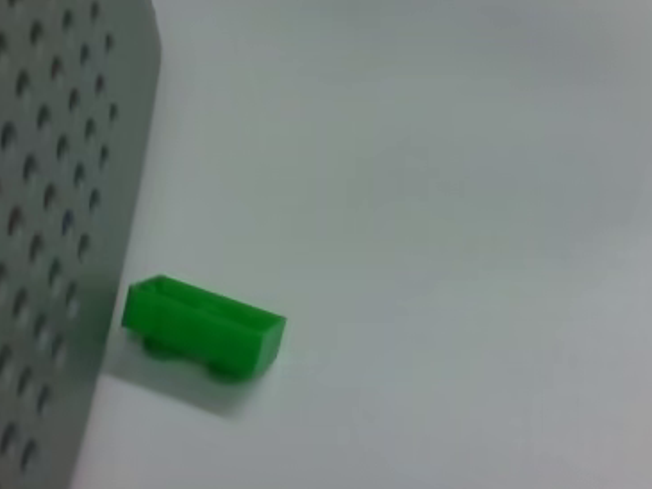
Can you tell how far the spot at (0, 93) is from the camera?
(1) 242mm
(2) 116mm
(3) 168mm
3
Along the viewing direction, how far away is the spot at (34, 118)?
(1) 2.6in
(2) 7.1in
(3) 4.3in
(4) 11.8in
2
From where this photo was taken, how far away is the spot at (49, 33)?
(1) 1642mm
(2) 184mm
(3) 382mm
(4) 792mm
2
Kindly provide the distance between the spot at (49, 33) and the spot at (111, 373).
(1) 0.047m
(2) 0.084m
2
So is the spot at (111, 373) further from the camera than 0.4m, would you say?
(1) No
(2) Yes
1
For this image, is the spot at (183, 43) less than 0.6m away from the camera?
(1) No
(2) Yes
2
